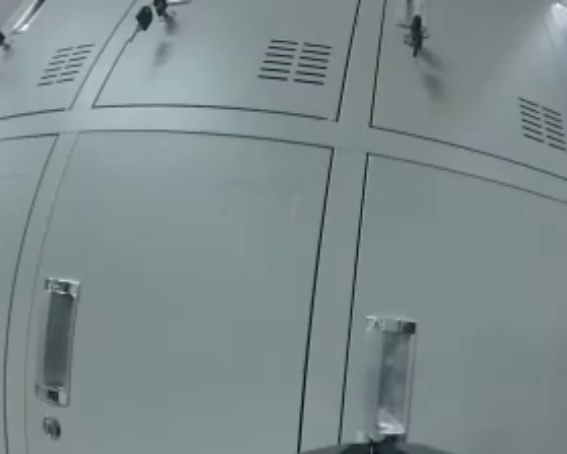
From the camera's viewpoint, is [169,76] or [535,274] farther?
[169,76]

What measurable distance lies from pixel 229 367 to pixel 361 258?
0.450 ft

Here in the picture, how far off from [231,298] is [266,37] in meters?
0.283

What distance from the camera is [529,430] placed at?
0.176 metres

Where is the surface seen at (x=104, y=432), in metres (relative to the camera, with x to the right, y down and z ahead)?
(-0.162, 0.161, 0.216)

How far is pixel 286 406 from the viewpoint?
0.211 m

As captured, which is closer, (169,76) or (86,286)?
(86,286)

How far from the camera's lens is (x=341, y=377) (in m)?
0.214

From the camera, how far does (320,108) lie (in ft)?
0.967

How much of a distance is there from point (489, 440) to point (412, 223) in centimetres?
20.9

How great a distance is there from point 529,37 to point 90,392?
67.3cm

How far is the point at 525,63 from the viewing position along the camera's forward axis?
0.314m

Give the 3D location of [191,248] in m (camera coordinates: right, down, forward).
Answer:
(-0.076, 0.016, 0.259)

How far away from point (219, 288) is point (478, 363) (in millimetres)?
228

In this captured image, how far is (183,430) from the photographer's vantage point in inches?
8.34

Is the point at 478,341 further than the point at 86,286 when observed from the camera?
No

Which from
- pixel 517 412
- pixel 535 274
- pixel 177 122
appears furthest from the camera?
pixel 177 122

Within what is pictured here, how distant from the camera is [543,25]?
0.346 meters

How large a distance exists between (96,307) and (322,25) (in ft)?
1.206

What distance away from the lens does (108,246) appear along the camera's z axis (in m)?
0.267

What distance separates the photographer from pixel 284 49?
0.325m

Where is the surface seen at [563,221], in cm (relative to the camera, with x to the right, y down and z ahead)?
(29.1, -1.9, 23.9)

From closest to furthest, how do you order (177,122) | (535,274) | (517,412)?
(517,412)
(535,274)
(177,122)
